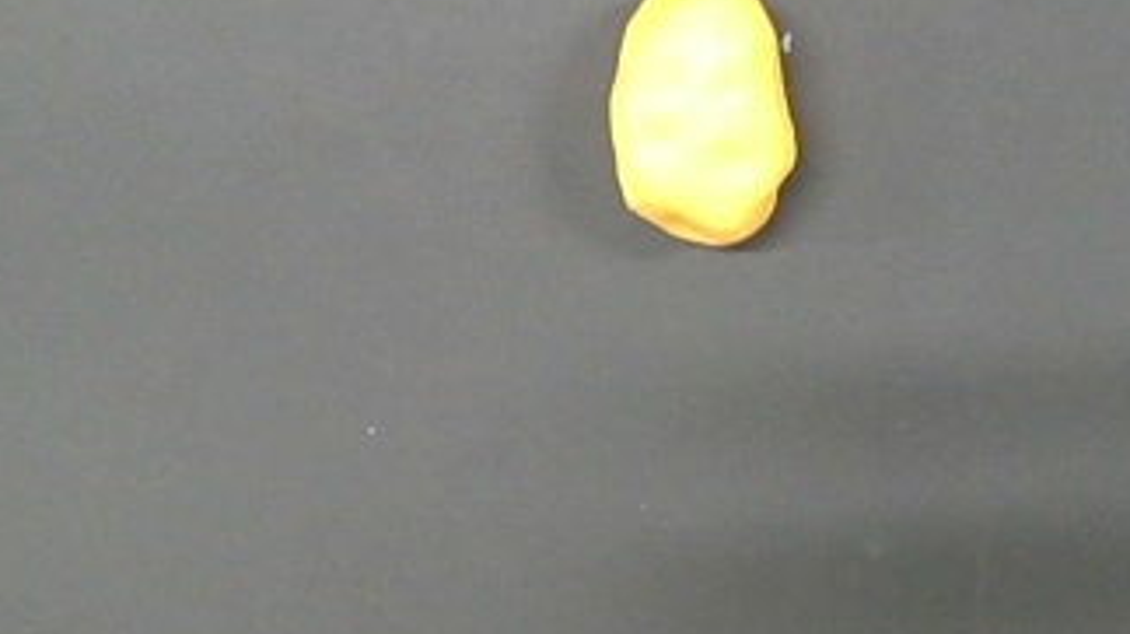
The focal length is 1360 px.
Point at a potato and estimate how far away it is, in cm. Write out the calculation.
Location: (708, 110)
Opposite edges: (610, 110), (792, 110)
Size in the image = 792 - 610 = 182 px
Physical size: about 6.3 cm
Depth = focal length * physical size / size in the image = 1360 * 6.3 / 182 = 47.1 cm
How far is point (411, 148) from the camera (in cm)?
51.3
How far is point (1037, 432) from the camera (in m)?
0.527
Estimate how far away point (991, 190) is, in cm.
50.9
